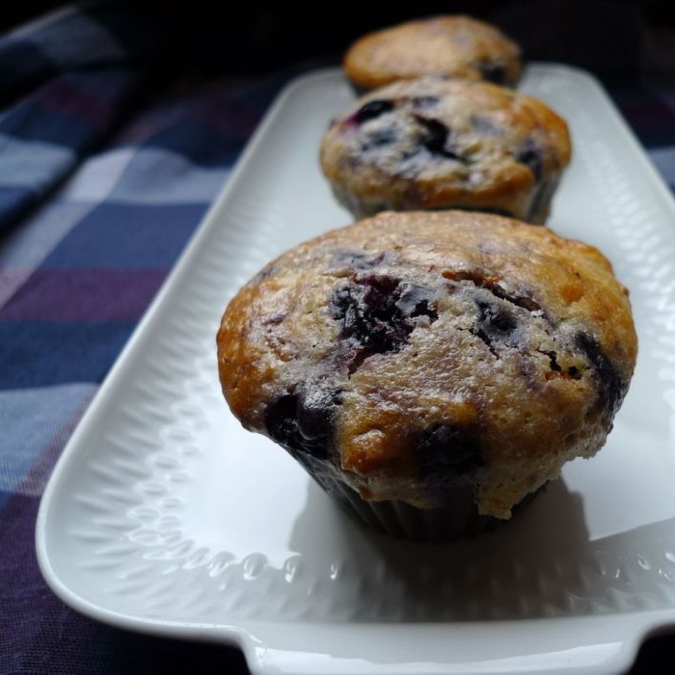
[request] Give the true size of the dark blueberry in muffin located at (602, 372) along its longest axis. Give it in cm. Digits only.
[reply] 1.5
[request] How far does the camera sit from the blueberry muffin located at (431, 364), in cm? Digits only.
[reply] 19.1
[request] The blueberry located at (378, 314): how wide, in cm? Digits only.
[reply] 1.5
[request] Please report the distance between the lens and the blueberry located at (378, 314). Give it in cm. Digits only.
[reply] 19.9
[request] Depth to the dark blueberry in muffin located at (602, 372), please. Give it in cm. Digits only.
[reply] 19.7
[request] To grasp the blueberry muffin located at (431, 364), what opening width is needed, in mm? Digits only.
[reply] 71
